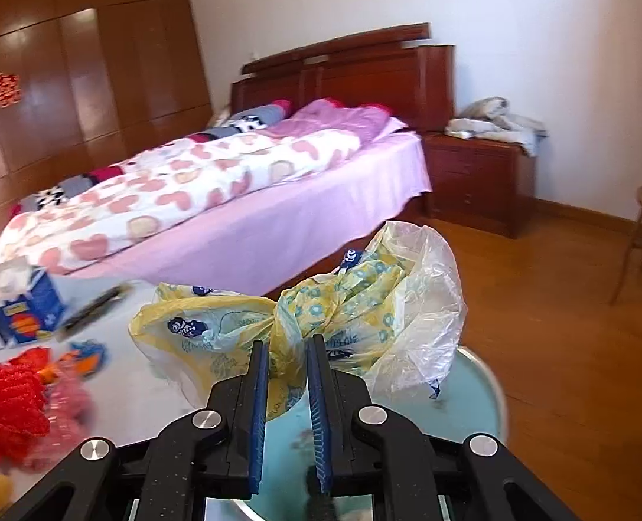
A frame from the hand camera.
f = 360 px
In the actual world, the surface at x=3, y=123 is how far from the surface at x=30, y=181? Give it in metres.
0.63

How far does the camera sit from the surface at x=556, y=216? Give it in metres.
1.78

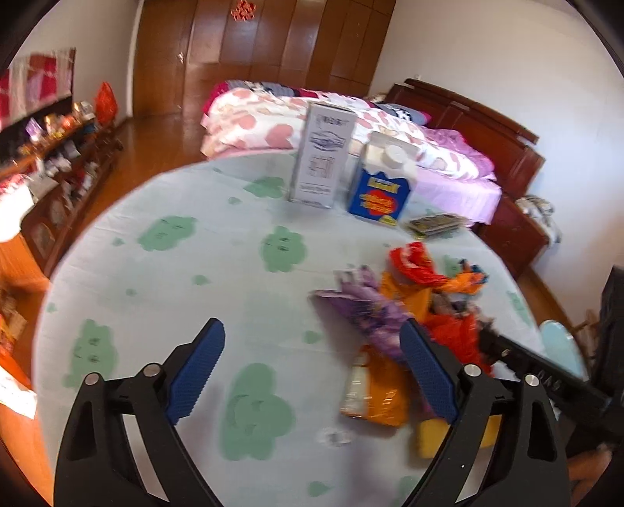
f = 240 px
In the actual world, the surface at x=371, y=376 is how far from the surface at x=453, y=399? Give it in metres.
0.10

How far does the camera sit from the surface at x=482, y=158? Give it in metres.
1.40

